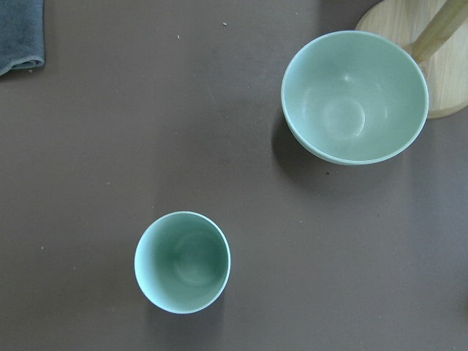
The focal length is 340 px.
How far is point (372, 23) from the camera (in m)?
0.380
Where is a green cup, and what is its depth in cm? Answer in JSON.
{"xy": [183, 255], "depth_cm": 34.4}
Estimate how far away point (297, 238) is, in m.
0.345
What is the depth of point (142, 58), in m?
0.397
